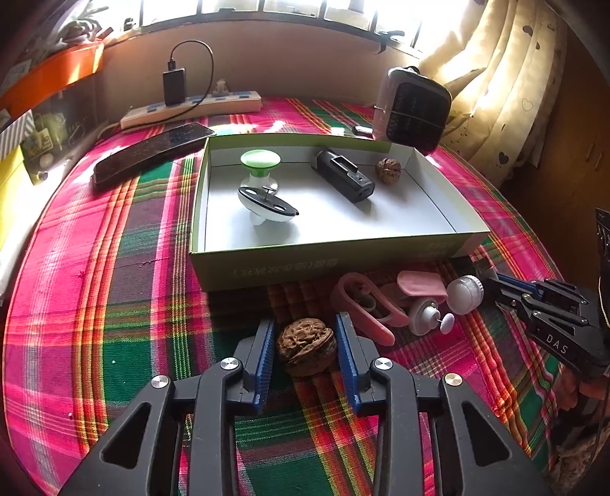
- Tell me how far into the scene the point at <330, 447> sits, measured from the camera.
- Close to 3.5 inches.
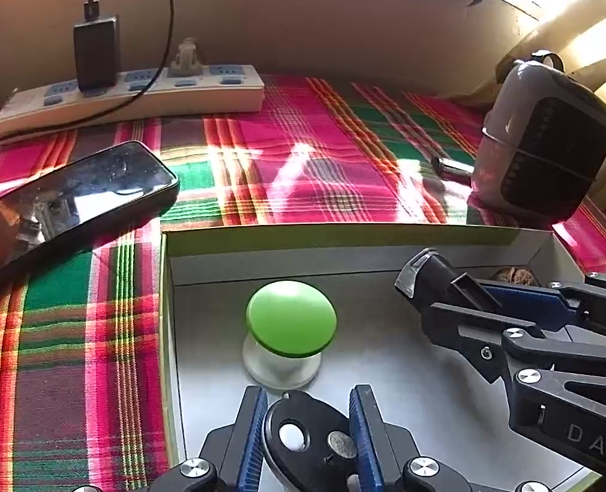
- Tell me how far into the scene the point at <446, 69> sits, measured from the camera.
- Close to 19.4 inches.
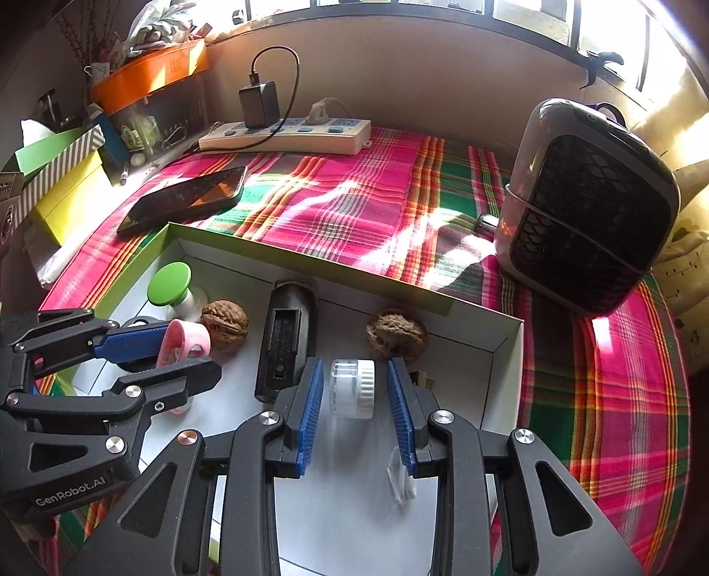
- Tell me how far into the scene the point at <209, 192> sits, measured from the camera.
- Close to 9.3 inches.
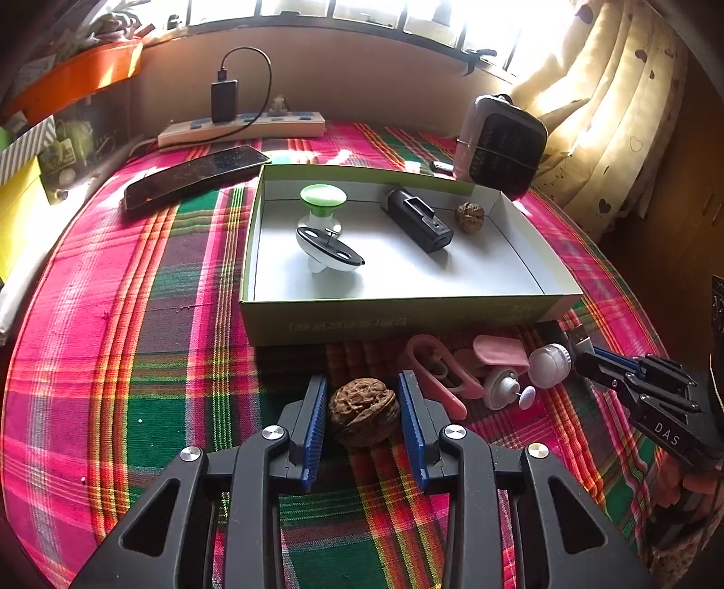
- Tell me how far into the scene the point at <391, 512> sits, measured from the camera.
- Close to 3.9 inches.
